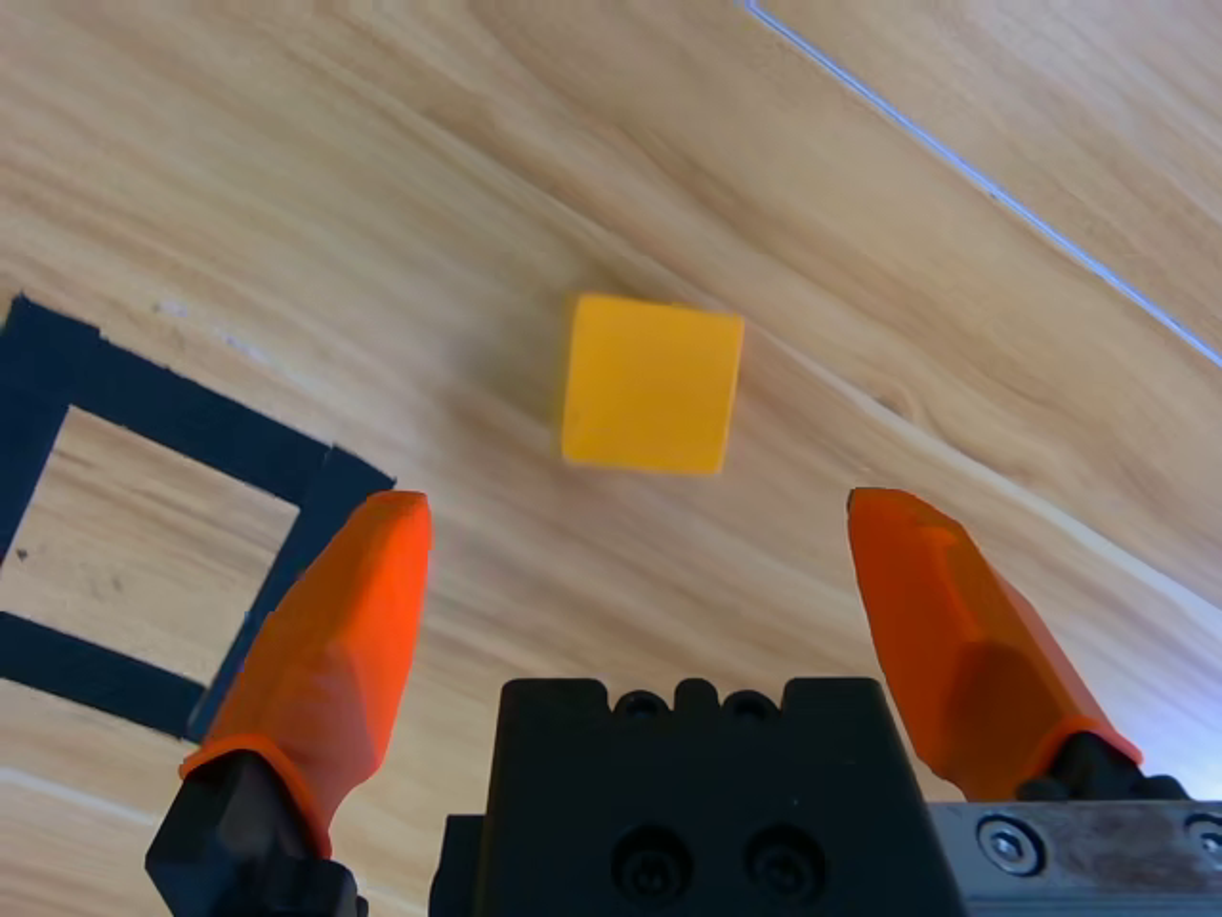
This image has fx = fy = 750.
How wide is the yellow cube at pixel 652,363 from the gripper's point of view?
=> I'd put it at 3.9 centimetres.
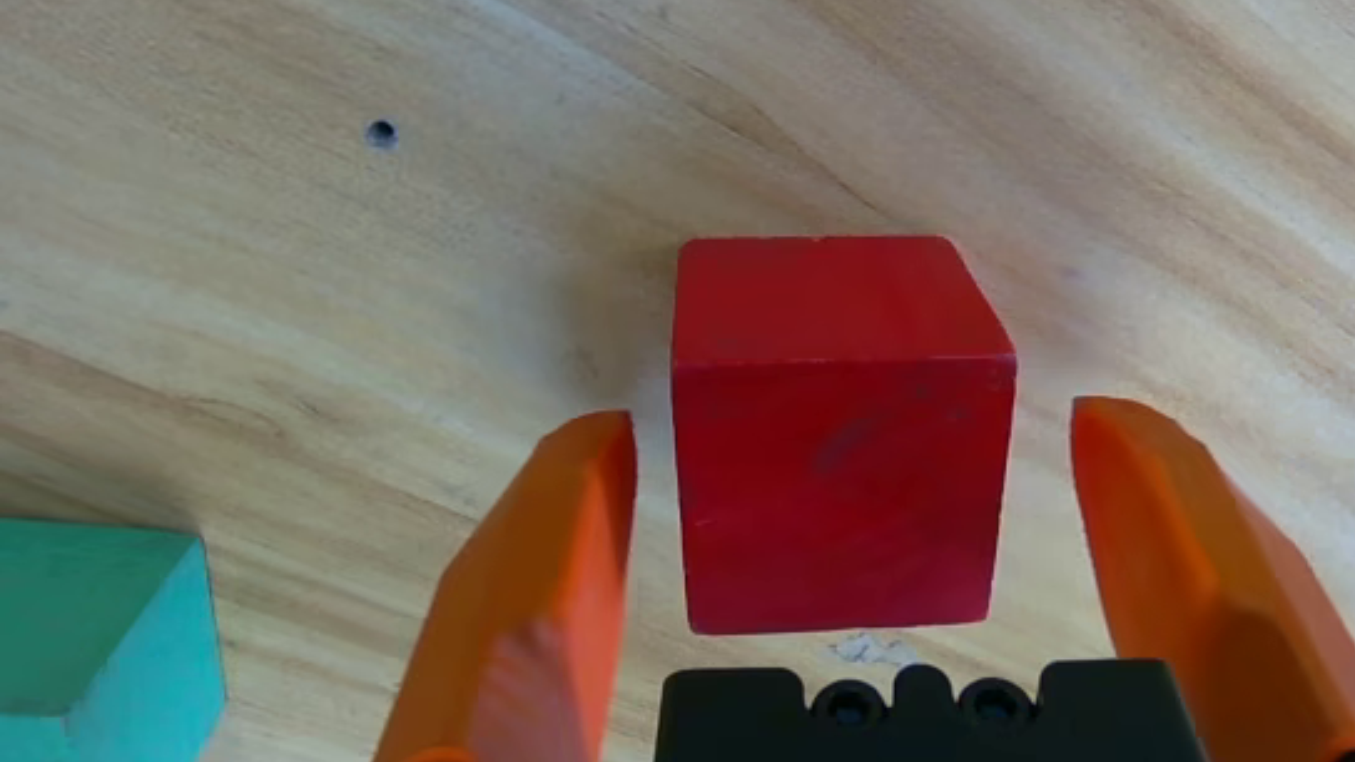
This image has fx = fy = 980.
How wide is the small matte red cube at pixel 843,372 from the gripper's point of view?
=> I'd put it at 3.9 centimetres.
